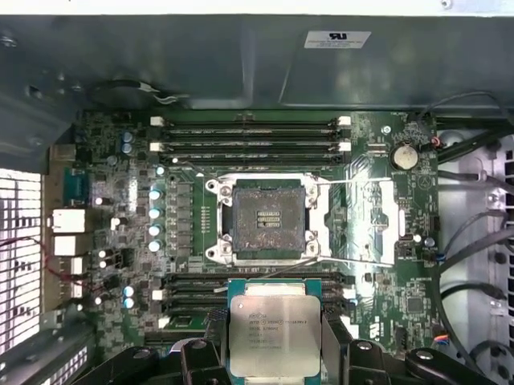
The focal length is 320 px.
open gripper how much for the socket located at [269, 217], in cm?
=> 5.7 centimetres
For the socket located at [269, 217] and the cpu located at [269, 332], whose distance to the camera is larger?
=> the socket
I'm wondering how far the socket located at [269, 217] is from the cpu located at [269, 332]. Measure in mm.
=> 120 millimetres
